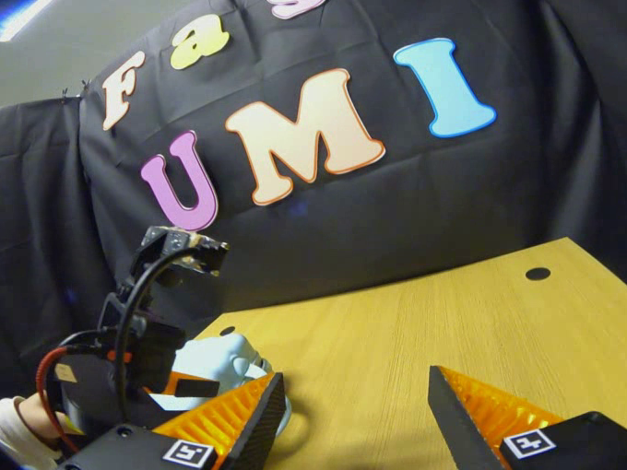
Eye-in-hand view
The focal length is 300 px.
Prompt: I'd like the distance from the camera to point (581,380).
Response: 21.5 cm

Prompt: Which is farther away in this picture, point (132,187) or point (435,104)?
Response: point (132,187)

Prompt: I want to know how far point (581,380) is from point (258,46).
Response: 112.4 cm

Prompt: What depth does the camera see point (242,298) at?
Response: 93.9 cm

